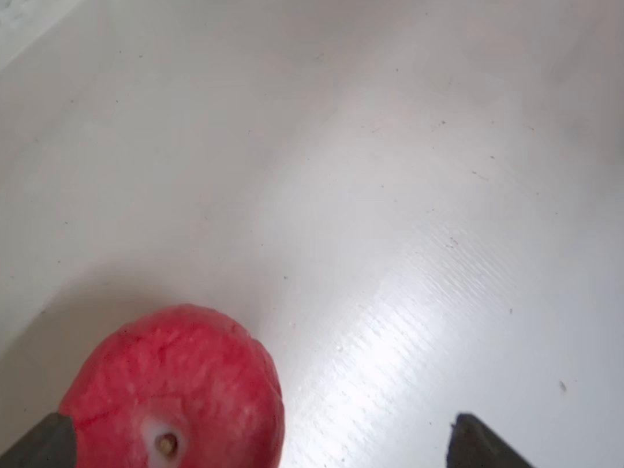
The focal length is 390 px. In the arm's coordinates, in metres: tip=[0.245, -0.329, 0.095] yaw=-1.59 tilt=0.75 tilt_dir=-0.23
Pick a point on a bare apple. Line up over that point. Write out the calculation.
Bare apple: at (176, 427)
Going straight down, the gripper lands at: (248, 411)
Offset right in the image ~ -0.021 m
Offset up in the image ~ -0.003 m
Image right, in the arm's axes = (cos(yaw), sin(yaw)) = (cos(-1.59), sin(-1.59)) = (-0.019, -1.000)
Image up, in the arm's axes = (-sin(yaw), cos(yaw)) = (1.000, -0.019)
Move = offset right * image right + offset up * image up = -0.021 * (-0.019, -1.000) + (-0.003) * (1.000, -0.019) = (-0.003, 0.021) m
New position = tip + move = (0.245, -0.329) + (-0.003, 0.021) = (0.242, -0.308) m
Length of the move = sqrt((-0.003)**2 + 0.021**2) = 0.021 m
Already lined up (within 0.02 m)? 0.021 >= 0.02, so no
